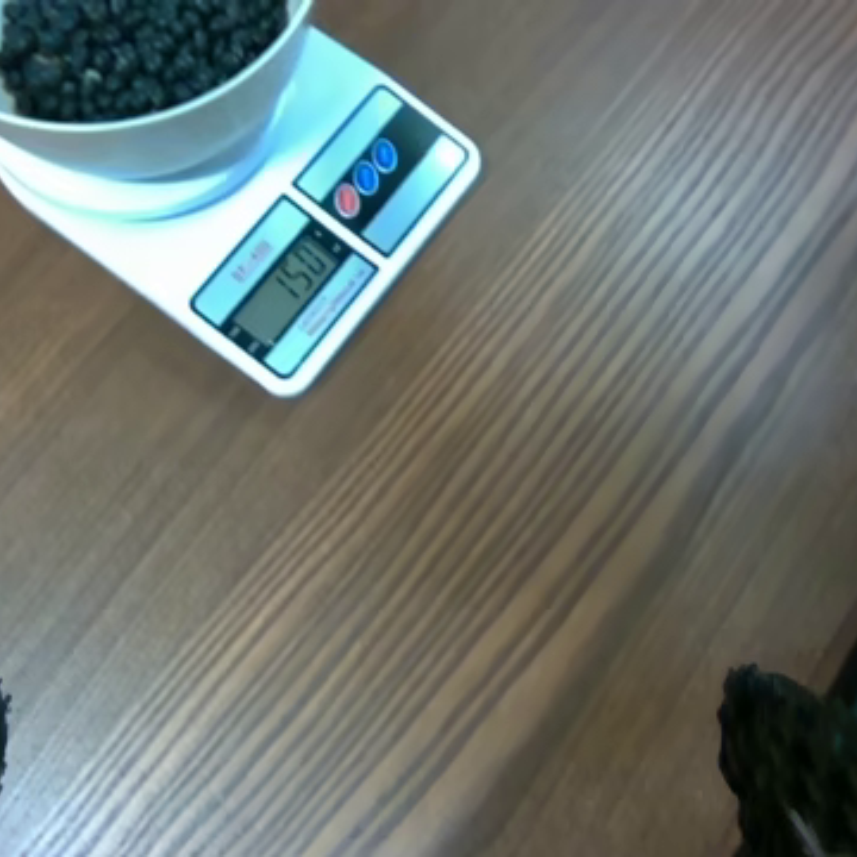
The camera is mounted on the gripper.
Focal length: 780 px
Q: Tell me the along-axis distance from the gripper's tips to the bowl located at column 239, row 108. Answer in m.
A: Roughly 0.233 metres ahead of the tips.
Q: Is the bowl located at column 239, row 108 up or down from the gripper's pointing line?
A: The gripper should go up.
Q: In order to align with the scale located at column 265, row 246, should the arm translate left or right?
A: I'm going with left.
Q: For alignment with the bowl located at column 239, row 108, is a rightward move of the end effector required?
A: no
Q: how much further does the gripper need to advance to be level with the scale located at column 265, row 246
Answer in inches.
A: Roughly 10.6 inches ahead of the tips.
